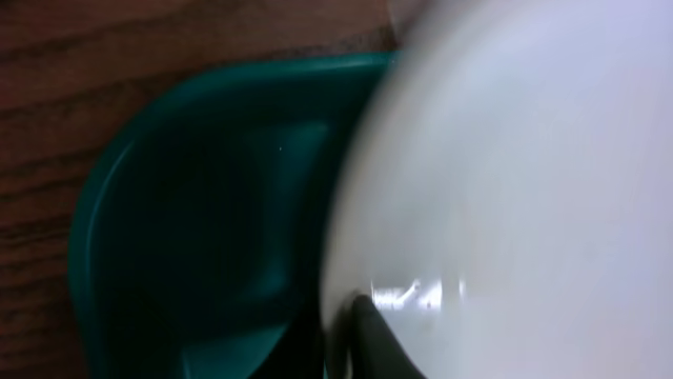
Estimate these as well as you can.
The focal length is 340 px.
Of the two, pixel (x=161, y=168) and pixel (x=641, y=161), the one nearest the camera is pixel (x=161, y=168).
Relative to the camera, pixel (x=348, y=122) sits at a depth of 99 mm.
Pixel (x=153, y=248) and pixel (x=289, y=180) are 41 mm apart.
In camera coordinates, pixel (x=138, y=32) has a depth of 88 mm.
